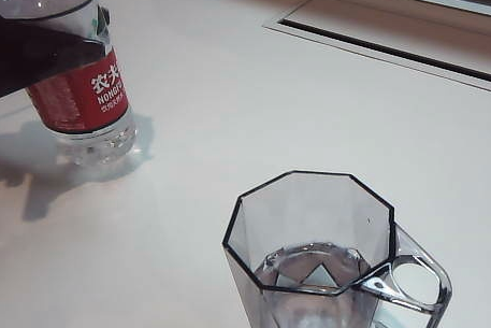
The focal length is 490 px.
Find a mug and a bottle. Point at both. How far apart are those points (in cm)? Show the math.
Mug: at (314, 245), depth ≈ 28.0 cm
Bottle: at (82, 103), depth ≈ 33.7 cm
Difference across the image ≈ 18.4 cm
Depth difference = 33.7 - 28.0 = 5.7 cm
Straight-line distance = √(difference across the image² + depth difference²) = √(18.4² + 5.7²) = 19.3 cm
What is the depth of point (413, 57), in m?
0.524
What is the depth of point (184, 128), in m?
0.454
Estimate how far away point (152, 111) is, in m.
0.477
